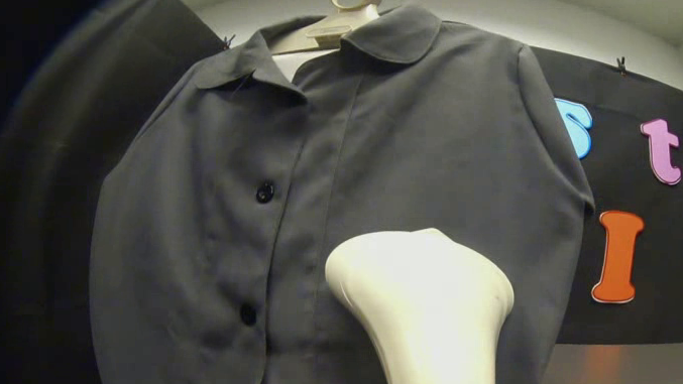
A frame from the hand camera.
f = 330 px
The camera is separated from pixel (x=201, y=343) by 22 cm.
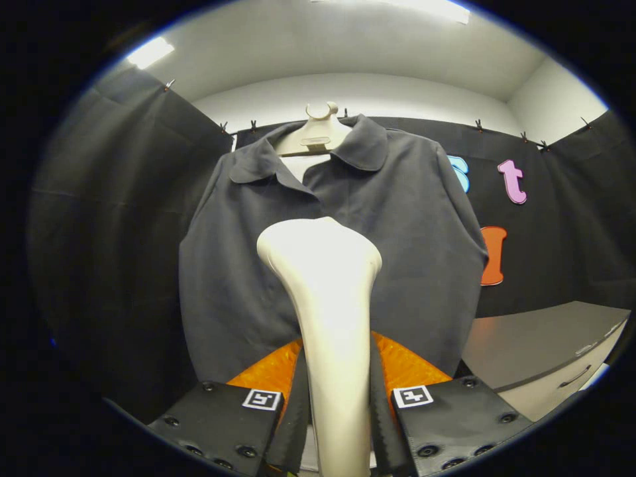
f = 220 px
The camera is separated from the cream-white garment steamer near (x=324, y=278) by 13 cm.
